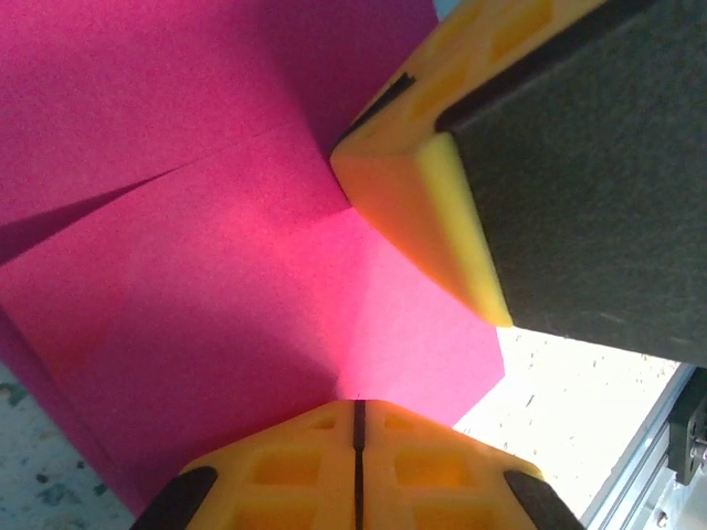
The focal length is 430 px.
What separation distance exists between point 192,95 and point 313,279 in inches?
1.52

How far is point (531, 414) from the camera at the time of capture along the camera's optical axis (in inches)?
6.04

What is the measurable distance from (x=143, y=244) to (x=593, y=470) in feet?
0.740

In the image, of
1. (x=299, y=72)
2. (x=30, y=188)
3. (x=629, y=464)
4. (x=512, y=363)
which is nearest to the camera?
(x=30, y=188)

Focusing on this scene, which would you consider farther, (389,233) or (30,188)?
(389,233)

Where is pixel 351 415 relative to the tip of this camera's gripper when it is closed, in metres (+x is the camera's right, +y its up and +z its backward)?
(-0.002, 0.006, 0.013)

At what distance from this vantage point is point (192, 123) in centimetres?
6.6

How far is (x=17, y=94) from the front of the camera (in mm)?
53

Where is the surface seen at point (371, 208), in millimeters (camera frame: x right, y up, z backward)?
(3, 10, -76)

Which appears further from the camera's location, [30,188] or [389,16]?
[389,16]

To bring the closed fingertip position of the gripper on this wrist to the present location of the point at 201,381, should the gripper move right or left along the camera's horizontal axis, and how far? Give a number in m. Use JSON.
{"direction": "left", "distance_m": 0.027}

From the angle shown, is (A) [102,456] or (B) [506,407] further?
(B) [506,407]

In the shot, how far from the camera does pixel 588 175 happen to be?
0.043 metres

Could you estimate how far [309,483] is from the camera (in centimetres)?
7.1

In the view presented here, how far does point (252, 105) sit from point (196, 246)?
0.025 meters

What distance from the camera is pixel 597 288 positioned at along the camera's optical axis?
5.4cm

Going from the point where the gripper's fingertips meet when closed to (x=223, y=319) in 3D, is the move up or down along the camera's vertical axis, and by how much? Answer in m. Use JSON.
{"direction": "up", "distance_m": 0.025}

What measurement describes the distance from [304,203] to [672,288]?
0.189 ft

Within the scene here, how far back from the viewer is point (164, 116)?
0.064 meters

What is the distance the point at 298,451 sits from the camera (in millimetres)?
69

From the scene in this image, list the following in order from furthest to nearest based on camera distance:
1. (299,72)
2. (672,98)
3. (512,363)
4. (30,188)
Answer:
1. (512,363)
2. (299,72)
3. (30,188)
4. (672,98)

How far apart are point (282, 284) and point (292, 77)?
0.037 m

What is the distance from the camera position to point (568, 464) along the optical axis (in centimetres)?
18.3

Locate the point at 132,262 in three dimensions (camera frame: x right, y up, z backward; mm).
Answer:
(-33, 0, -64)

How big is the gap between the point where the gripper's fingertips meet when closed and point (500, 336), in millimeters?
60

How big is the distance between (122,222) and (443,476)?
65mm

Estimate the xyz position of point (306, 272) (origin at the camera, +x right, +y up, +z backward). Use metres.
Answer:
(-0.009, -0.002, -0.084)
